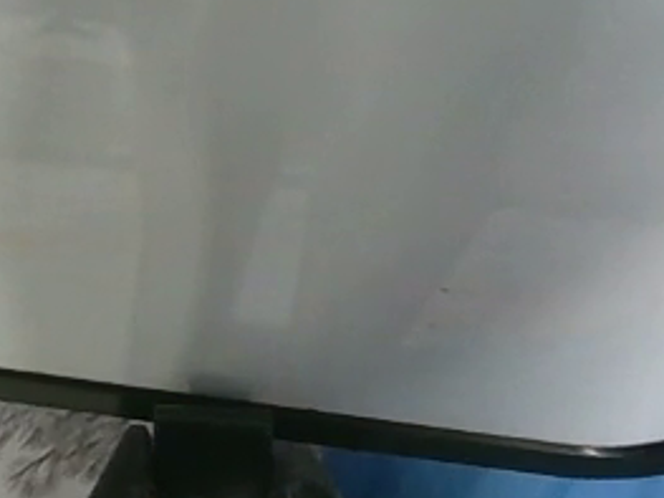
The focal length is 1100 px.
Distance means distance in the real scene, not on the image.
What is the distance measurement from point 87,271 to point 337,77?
3.5cm

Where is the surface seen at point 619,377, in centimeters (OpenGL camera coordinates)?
(3.0, -1.4, -11.7)

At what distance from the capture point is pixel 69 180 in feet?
0.328

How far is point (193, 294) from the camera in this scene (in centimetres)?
11.0

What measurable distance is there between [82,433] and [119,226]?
56 millimetres

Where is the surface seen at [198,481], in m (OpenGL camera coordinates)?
(-0.016, -0.027, -0.123)

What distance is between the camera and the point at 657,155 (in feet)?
0.315

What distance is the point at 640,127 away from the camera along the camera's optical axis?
0.094 m

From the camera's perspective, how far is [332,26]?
88 millimetres

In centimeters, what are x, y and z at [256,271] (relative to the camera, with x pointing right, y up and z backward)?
(-0.8, -0.2, -10.7)

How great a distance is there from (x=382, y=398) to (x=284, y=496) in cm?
1.6

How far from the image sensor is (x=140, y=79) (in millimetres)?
91

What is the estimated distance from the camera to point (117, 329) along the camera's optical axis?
4.55 inches

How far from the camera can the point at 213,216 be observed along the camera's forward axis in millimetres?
102

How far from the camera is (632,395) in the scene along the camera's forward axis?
11.9 cm
